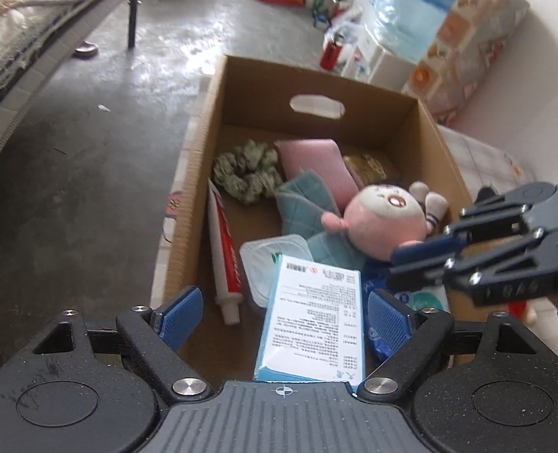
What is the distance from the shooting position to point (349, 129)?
45.3cm

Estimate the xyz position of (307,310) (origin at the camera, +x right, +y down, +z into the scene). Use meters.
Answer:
(0.020, 0.058, 0.220)

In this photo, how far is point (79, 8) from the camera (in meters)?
0.504

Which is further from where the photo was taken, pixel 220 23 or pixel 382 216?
pixel 220 23

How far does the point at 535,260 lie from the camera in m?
0.140

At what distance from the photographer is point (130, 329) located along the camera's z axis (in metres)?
0.082

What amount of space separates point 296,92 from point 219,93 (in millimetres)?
126

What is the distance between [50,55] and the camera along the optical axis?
569mm

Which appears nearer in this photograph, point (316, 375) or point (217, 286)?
point (316, 375)

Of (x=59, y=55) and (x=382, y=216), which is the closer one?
(x=382, y=216)

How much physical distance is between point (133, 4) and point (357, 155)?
1238 millimetres

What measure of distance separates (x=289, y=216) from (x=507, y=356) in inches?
11.32

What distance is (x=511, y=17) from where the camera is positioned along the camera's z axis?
54.3cm

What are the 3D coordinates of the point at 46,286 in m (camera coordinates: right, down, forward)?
(-0.543, 0.144, 0.608)

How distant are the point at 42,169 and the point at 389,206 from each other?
36.52 inches

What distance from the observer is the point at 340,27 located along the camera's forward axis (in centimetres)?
141.5

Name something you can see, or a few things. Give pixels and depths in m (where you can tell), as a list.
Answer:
- toothpaste tube [226,251]: 0.307 m
- green scrunchie [246,170]: 0.384 m
- open cardboard box [207,173]
- red can [330,53]: 1.368 m
- blue-and-white printed pack [313,321]: 0.214 m
- pink plush doll [383,217]: 0.306 m

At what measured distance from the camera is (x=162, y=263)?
315mm
